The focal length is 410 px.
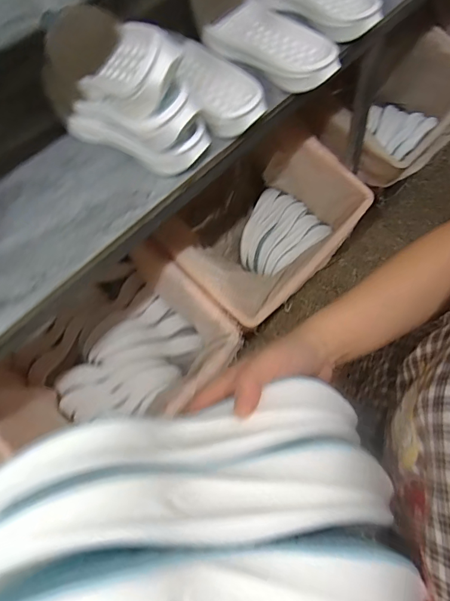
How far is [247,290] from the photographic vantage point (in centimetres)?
96.1

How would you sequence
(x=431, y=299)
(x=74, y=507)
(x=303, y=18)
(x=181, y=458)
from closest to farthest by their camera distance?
(x=74, y=507), (x=181, y=458), (x=431, y=299), (x=303, y=18)

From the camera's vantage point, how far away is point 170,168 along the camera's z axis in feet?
1.722

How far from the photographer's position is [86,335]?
3.954 feet

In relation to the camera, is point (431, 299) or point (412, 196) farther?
point (412, 196)

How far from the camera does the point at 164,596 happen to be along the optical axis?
240mm

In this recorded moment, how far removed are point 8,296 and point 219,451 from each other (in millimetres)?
349

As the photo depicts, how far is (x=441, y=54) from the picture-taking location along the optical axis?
3.501ft

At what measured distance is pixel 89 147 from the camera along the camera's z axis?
57.0 cm

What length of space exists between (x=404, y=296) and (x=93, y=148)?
452 mm

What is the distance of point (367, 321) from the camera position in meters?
0.367

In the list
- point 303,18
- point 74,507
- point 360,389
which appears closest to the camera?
point 74,507

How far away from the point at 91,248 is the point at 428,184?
1437 millimetres

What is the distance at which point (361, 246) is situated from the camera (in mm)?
1458

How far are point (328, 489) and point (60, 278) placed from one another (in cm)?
38.4

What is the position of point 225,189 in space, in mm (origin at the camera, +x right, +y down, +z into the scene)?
(12, -360, 1245)

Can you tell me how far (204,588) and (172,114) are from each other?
1.333 ft

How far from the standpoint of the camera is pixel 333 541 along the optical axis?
0.886 ft

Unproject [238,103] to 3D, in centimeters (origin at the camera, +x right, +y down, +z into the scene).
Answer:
(2.1, -27.3, 52.2)

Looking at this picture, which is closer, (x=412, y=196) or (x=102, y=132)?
(x=102, y=132)

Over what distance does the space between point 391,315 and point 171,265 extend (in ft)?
2.133

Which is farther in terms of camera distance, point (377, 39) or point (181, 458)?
point (377, 39)

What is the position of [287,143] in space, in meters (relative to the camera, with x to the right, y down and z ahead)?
(0.181, -0.449, 1.073)
